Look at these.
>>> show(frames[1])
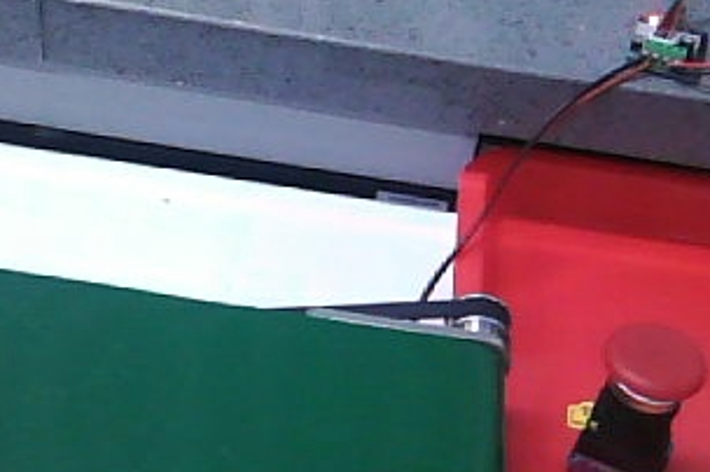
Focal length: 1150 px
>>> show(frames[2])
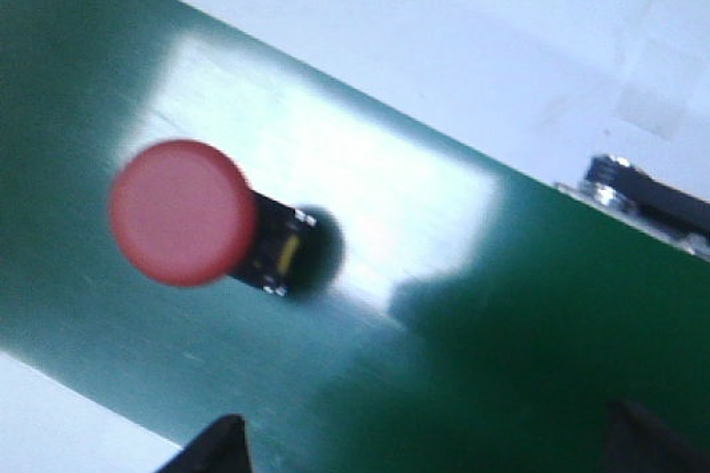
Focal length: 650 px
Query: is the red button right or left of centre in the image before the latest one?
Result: right
